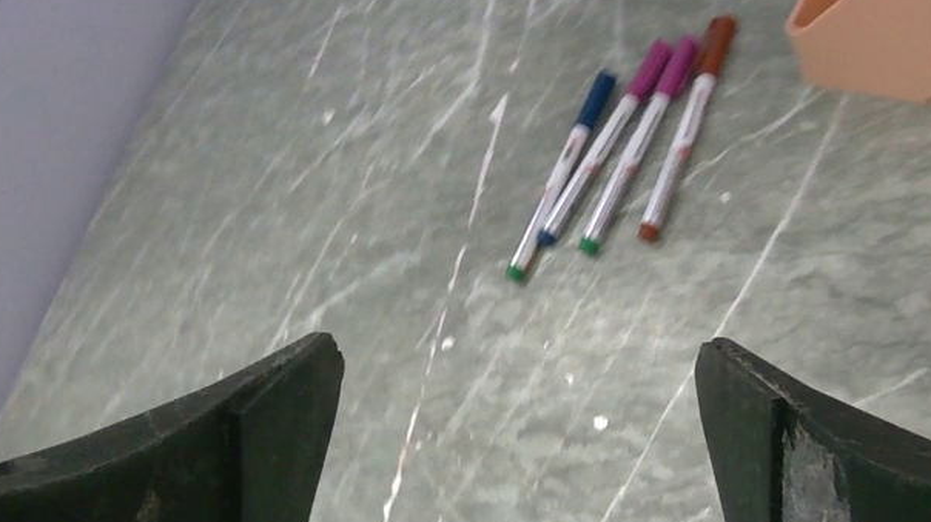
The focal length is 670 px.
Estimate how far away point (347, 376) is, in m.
0.425
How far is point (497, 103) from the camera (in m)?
0.457
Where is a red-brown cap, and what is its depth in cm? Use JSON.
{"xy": [720, 34], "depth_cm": 37.5}
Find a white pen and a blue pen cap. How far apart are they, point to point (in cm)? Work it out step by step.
White pen: at (678, 65), depth ≈ 38.1 cm
Blue pen cap: at (597, 97), depth ≈ 40.3 cm
Offset across the image ≈ 4.7 cm
Depth offset = 40.3 − 38.1 = 2.2 cm
Straight-line distance = √(offset across the image² + depth offset²) = √(4.7² + 2.2²) = 5.2 cm
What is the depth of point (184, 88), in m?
0.708
